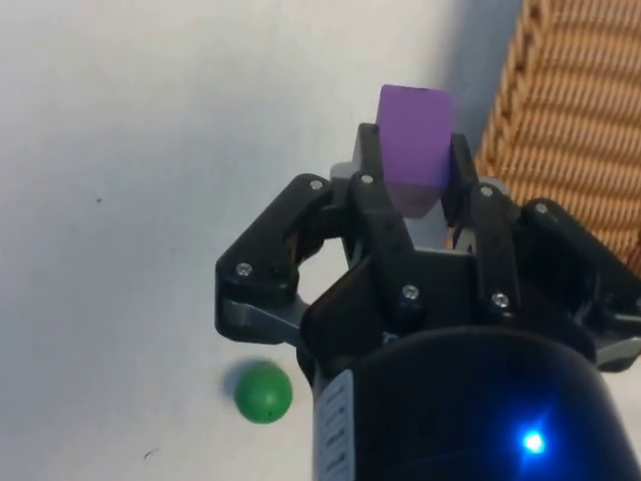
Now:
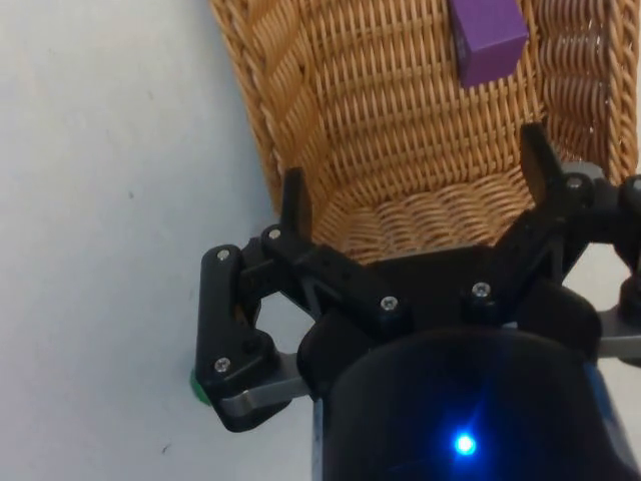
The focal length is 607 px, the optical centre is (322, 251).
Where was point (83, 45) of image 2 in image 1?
[320, 52]
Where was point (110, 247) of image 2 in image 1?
[227, 235]
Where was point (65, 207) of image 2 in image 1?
[209, 184]
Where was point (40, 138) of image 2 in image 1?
[228, 114]
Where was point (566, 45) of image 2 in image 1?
out of view
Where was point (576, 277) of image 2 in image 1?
hidden
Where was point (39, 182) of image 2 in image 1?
[200, 153]
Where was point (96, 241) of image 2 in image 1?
[218, 225]
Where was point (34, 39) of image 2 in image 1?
[281, 27]
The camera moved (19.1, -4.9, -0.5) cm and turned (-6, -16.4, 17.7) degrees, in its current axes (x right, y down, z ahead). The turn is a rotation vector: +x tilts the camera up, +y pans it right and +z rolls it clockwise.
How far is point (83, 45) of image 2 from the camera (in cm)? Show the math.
In image 1: (320, 52)
Lens distortion: small
With the camera's turn undone = (320, 52) rotated by (6, 16.4, -17.7) degrees = (423, -44)
Parallax in x = 423 − 83 = 340 px
Pixels from centre = 423 − 322 = 101 px
Depth = (focal length × move right − pixels from centre × move ahead) / parallax = (607 × 19.1 − 101 × (-0.5)) / 340 = (11593.7 − (-50.5)) / 340 = 11644.2 / 340 = 34.2 cm
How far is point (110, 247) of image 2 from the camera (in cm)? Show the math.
In image 1: (227, 235)
Lens distortion: small
With the camera's turn undone = (227, 235) rotated by (6, 16.4, -17.7) degrees = (389, 175)
Parallax in x = 389 − 110 = 279 px
Pixels from centre = 389 − 322 = 67 px
Depth = (focal length × move right − pixels from centre × move ahead) / parallax = (607 × 19.1 − 67 × (-0.5)) / 279 = (11593.7 − (-33.5)) / 279 = 11627.2 / 279 = 41.7 cm
